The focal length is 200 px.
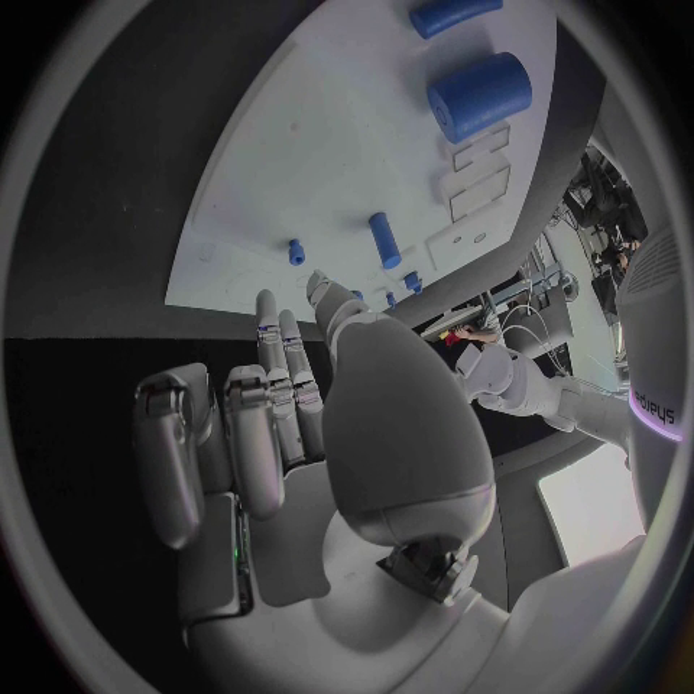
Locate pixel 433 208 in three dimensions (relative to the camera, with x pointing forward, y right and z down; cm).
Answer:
(17.2, 9.5, -11.6)

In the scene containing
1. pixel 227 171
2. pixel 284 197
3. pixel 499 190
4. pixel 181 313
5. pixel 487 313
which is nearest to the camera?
pixel 227 171

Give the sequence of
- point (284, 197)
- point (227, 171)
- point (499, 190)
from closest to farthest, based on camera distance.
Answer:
point (227, 171), point (284, 197), point (499, 190)

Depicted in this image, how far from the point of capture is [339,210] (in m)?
0.132

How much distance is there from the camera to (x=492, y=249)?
0.942ft

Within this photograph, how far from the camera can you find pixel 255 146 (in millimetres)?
73

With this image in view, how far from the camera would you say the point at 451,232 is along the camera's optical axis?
20.6 cm

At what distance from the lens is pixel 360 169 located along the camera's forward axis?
106mm

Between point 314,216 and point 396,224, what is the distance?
0.302 feet

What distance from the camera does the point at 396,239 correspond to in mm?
206

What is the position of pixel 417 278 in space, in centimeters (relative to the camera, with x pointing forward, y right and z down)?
(27.4, 11.2, -8.2)

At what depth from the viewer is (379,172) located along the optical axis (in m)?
0.115

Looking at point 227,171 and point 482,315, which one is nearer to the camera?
point 227,171

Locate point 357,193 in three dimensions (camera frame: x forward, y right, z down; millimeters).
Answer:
(122, 11, -88)

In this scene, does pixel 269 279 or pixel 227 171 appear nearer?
pixel 227 171

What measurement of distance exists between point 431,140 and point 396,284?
213 mm

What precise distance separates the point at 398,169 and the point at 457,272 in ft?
1.037

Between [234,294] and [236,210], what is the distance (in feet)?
0.365

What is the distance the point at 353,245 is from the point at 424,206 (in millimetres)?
80

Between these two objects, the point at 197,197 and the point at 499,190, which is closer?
the point at 197,197

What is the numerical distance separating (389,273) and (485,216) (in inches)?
5.69

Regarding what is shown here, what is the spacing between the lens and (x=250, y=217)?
11.0 centimetres

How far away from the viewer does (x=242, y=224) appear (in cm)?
11.2
